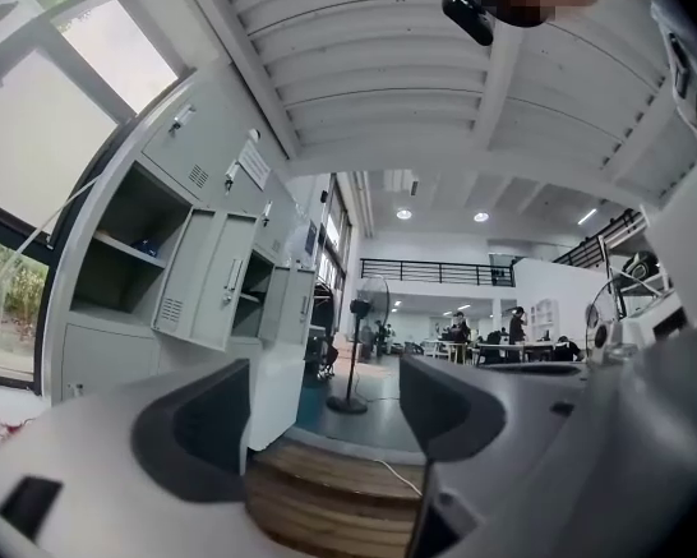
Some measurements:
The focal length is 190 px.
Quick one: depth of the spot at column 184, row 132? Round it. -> approximately 39 cm
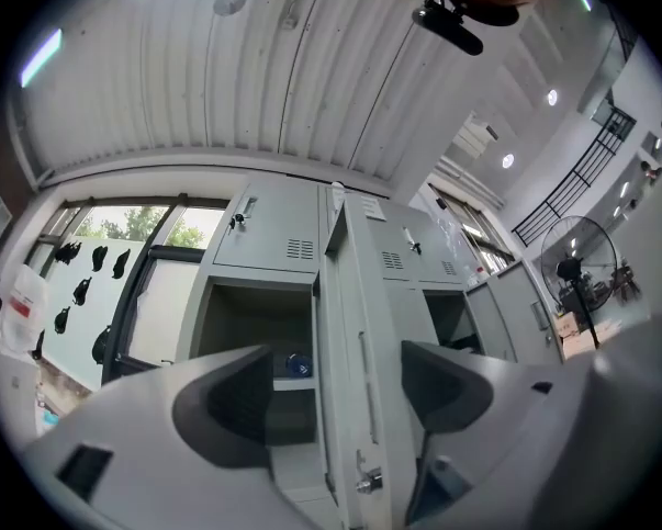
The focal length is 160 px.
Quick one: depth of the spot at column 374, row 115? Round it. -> approximately 114 cm
